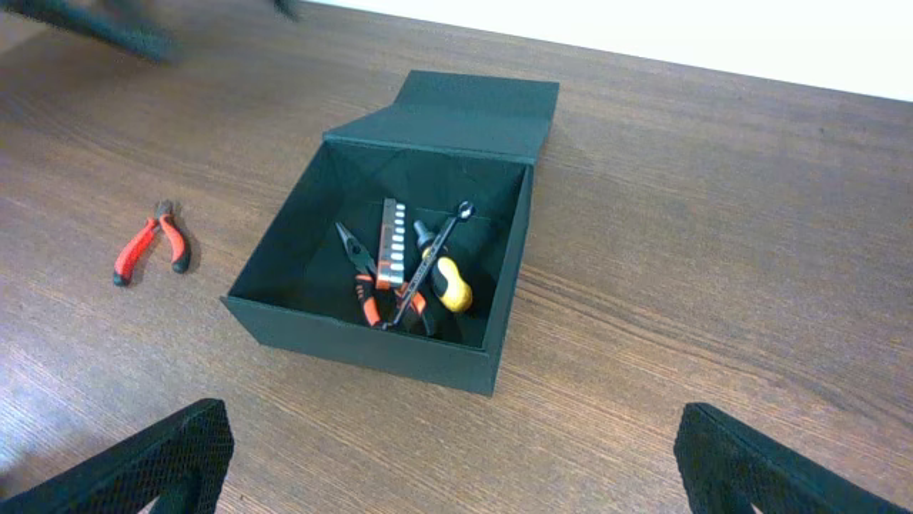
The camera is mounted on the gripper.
Input: How far away from the viewer does the dark green box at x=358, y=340 sit (meters)?
Output: about 0.330 m
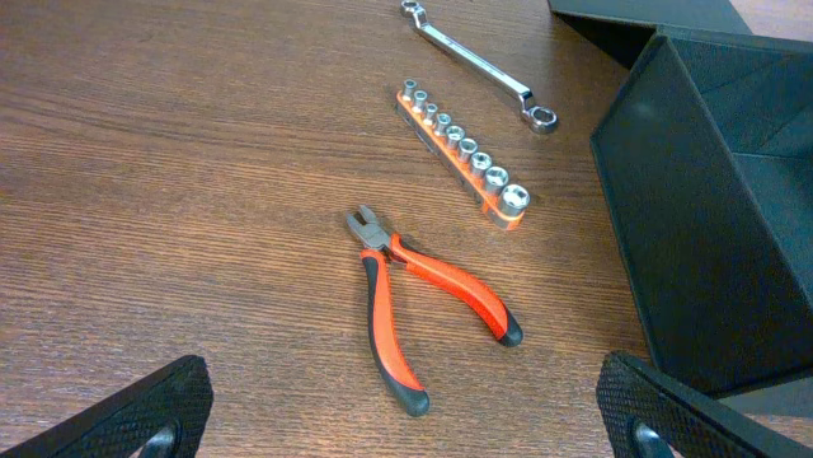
Input: How far away from the viewer does the socket strip at x=464, y=166 sit (meters)?
Output: about 0.249 m
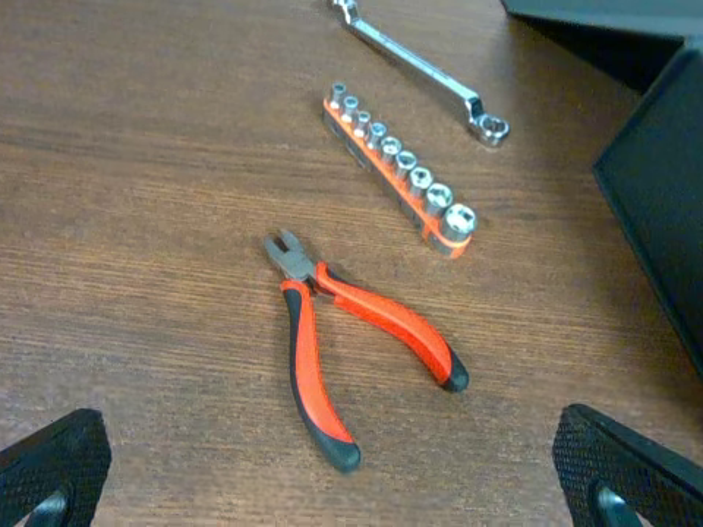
Input: How far away from the viewer does the orange socket rail at x=399, y=167 sit (meters)?
Output: about 0.246 m
